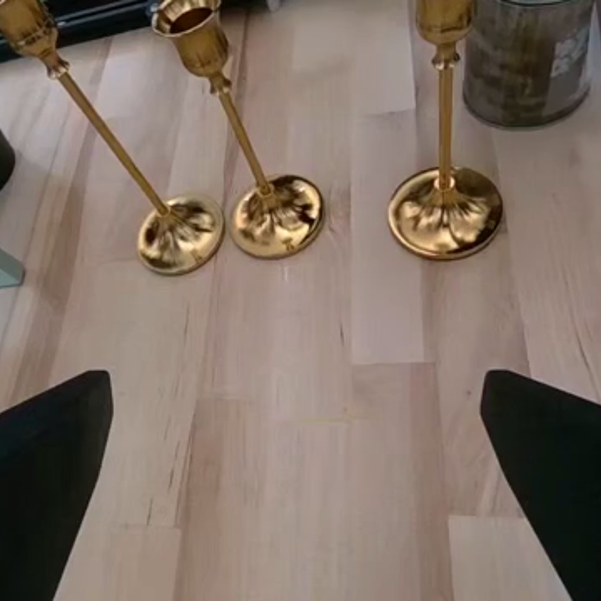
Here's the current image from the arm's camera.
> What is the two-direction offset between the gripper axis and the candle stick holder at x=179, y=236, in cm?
Left by 6.2 cm, down by 2.7 cm
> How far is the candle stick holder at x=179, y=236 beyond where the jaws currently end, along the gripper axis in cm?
Approx. 27.2 cm
